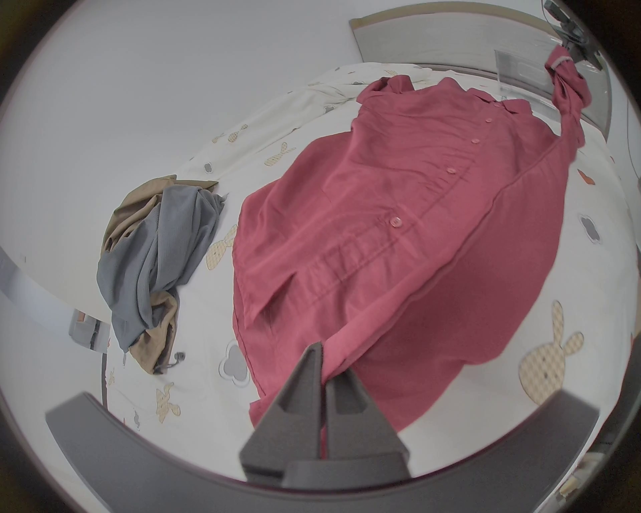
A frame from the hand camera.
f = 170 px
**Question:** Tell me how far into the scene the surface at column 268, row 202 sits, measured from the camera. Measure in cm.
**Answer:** Around 22.3 centimeters.

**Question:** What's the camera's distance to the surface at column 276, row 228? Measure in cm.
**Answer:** The camera is 20.9 centimeters from the surface at column 276, row 228.

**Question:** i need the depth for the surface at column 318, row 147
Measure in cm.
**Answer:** About 25.0 centimeters.

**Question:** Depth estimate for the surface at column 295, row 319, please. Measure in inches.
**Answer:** Depth: 5.4 inches.

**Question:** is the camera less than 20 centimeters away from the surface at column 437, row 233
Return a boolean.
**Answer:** true

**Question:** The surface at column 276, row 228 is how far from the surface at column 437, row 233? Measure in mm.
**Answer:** Just about 174 millimeters.

